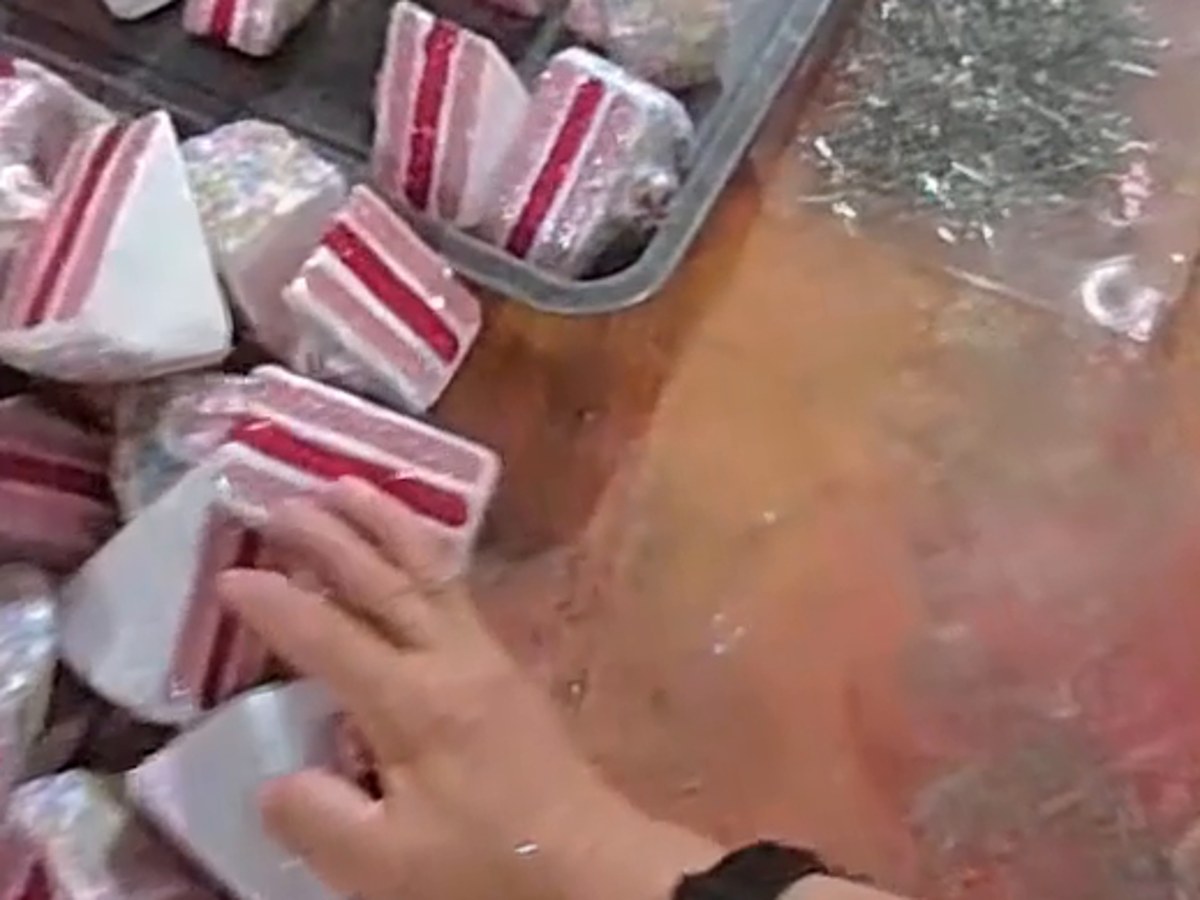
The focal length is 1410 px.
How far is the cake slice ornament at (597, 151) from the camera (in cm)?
57.0
